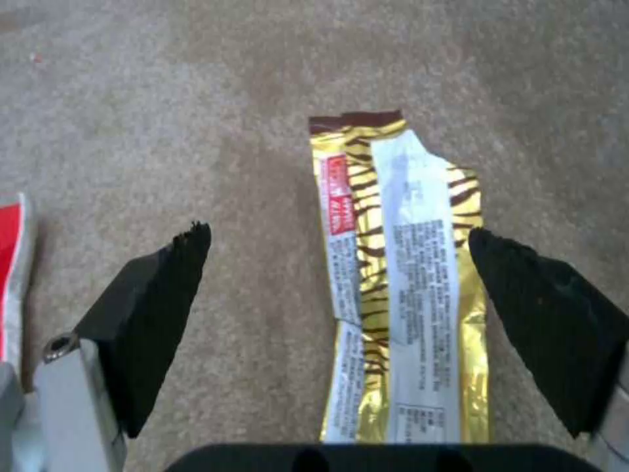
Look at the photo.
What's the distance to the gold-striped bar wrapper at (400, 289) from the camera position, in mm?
around 146 millimetres
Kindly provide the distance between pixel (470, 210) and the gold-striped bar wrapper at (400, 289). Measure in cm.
around 4.3 centimetres
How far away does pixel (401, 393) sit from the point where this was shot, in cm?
around 13.9 centimetres
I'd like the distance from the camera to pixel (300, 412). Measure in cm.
around 15.7 centimetres
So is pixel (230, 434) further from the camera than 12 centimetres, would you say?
yep
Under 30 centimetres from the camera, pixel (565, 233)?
yep
